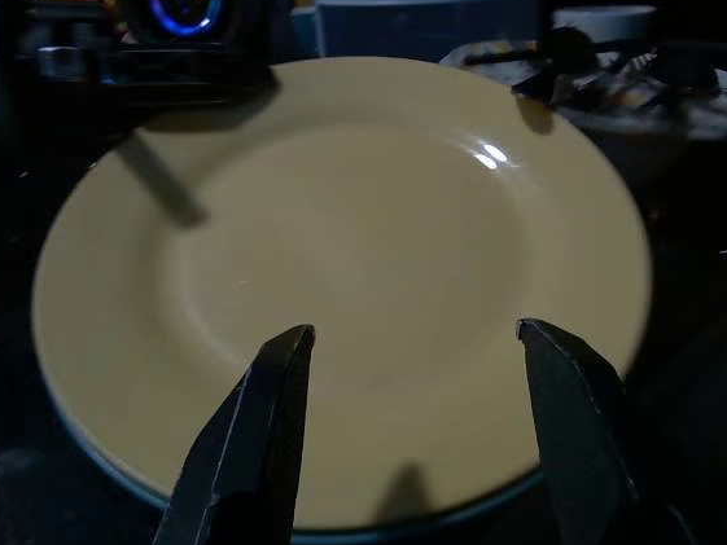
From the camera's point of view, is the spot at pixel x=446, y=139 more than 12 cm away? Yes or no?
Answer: yes
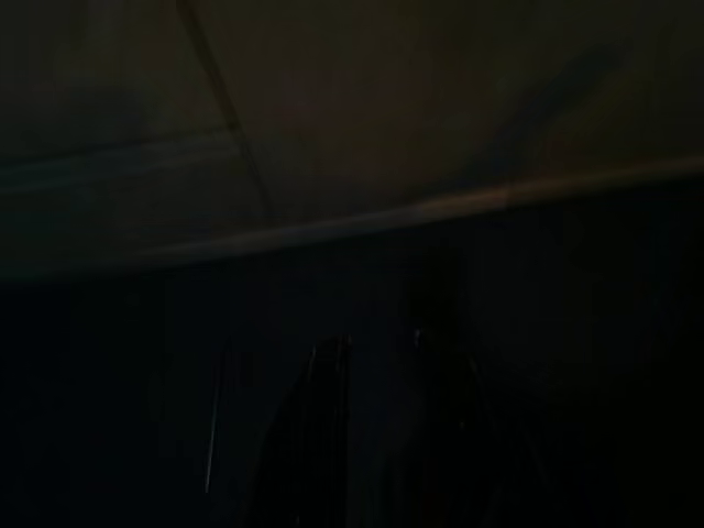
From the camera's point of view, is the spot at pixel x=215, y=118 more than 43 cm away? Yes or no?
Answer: no
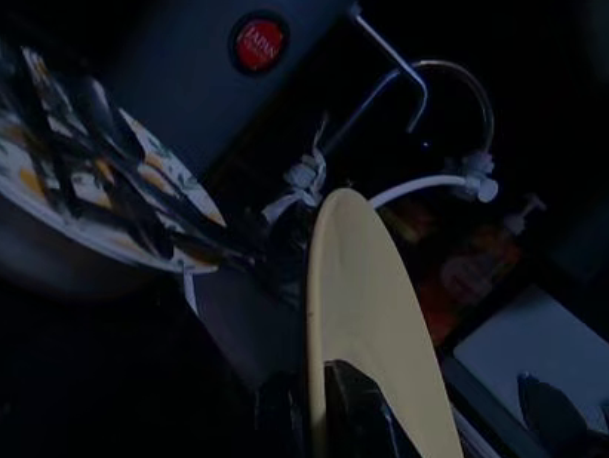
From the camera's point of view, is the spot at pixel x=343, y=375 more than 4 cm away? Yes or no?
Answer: yes
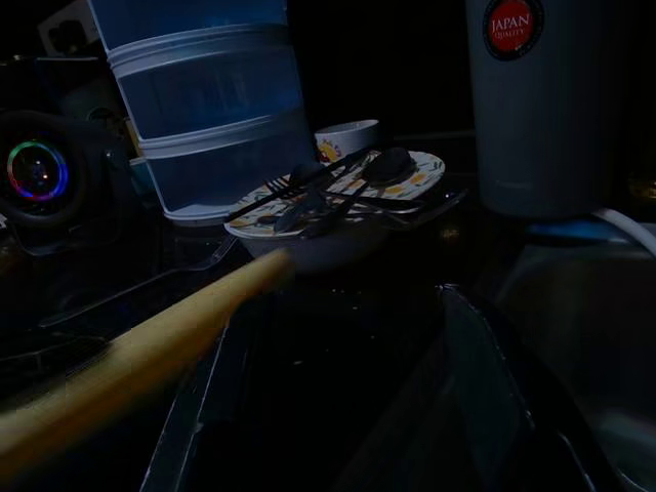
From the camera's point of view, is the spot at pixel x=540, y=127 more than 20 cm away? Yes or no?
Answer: yes
